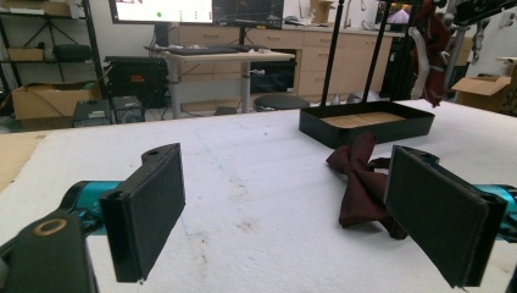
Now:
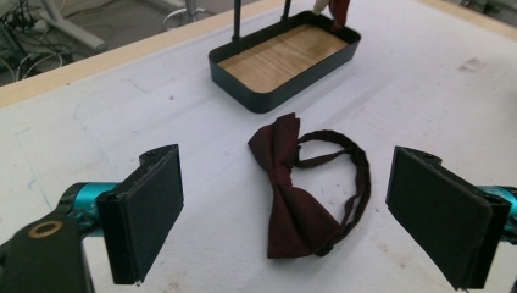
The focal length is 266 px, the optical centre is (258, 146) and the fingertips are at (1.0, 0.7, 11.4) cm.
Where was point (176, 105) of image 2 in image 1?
[268, 137]
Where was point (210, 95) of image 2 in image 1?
[296, 136]
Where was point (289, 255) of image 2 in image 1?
[362, 220]
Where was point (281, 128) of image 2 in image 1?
[358, 140]
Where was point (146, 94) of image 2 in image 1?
[247, 130]
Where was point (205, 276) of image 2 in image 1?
[276, 226]
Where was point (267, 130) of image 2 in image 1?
[345, 147]
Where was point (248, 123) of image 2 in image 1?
[326, 153]
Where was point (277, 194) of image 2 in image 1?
[352, 175]
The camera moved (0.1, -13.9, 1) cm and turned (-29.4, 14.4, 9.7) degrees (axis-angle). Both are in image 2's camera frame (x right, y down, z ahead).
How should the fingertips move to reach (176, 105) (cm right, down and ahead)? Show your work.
Same point in image 1: (268, 137)
Lens distortion: small
Corrected for the turn = (268, 137) rotated by (29.4, -14.4, -9.7) degrees = (179, -14)
Disparity in y = -14 - 105 = -119 px
Pixels from centre = -14 - 146 = -160 px
Depth = (focal length * move down - pixels from centre * move ahead) / disparity = (266 * (-13.9) - (-160) * 1) / (-119) = (-3697.4 - (-160)) / (-119) = -3537.4 / (-119) = 29.7 cm
Right of the camera = (x - centre x) * depth / focal length = (176 - 258) * 29.7 / 266 = -9.2 cm
Down from the camera = (y - centre y) * depth / focal length = (105 - 146) * 29.7 / 266 = -4.6 cm
Offset = (right, down, depth) - fingertips = (-9.2, -4.6, 29.7) - (1.0, 0.7, 11.4) = (-10.2, -5.3, 18.3) cm
Would the fingertips close on that exact spot? no
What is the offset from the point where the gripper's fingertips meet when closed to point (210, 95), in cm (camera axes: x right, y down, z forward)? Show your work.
Same point in image 1: (296, 136)
Lens distortion: small
Corrected for the turn = (296, 136) rotated by (29.4, -14.4, -9.7) degrees = (212, -19)
Disparity in y = -19 - 95 = -114 px
Pixels from centre = -19 - 146 = -165 px
Depth = (focal length * move down - pixels from centre * move ahead) / disparity = (266 * (-13.9) - (-165) * 1) / (-114) = (-3697.4 - (-165)) / (-114) = -3532.4 / (-114) = 31.0 cm
Right of the camera = (x - centre x) * depth / focal length = (210 - 258) * 31.0 / 266 = -5.6 cm
Down from the camera = (y - centre y) * depth / focal length = (95 - 146) * 31.0 / 266 = -5.9 cm
Offset = (right, down, depth) - fingertips = (-5.6, -5.9, 31.0) - (1.0, 0.7, 11.4) = (-6.6, -6.6, 19.6) cm
Would the fingertips close on that exact spot? no
